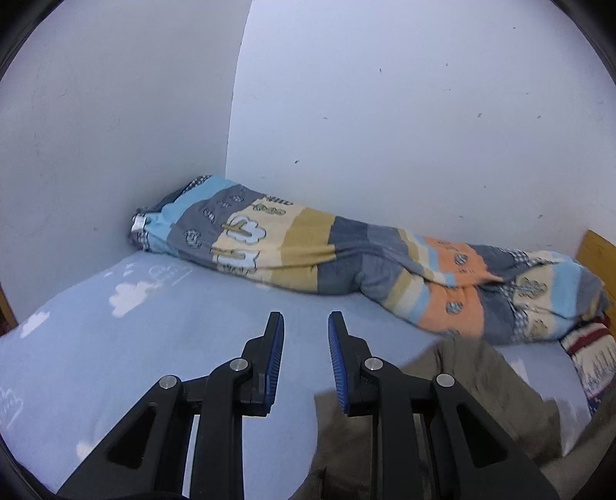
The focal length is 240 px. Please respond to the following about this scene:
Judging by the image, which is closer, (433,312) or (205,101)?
(433,312)

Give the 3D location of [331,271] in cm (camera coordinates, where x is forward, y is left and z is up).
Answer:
(54.6, -5.9, -3.1)

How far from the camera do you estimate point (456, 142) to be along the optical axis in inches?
28.01

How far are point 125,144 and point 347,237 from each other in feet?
2.359

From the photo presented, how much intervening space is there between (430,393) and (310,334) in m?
0.410

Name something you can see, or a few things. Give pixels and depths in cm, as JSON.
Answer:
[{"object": "rolled patchwork blanket", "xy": [347, 246], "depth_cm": 55.5}, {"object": "sheet", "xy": [154, 346], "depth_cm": 34.9}]

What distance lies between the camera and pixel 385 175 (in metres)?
0.866

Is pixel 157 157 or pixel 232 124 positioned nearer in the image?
pixel 157 157

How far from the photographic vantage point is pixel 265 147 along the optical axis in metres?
0.965

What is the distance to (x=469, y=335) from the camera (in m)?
0.443

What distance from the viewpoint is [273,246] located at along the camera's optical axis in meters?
0.586

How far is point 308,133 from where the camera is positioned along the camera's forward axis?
0.888m

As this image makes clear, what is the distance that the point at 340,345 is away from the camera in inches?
3.49

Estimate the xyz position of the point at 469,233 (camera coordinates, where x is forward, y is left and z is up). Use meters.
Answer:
(0.833, -0.698, 0.106)

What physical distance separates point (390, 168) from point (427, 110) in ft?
0.983

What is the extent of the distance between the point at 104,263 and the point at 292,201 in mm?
792

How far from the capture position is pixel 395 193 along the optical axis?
0.880m

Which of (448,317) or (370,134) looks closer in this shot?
(448,317)
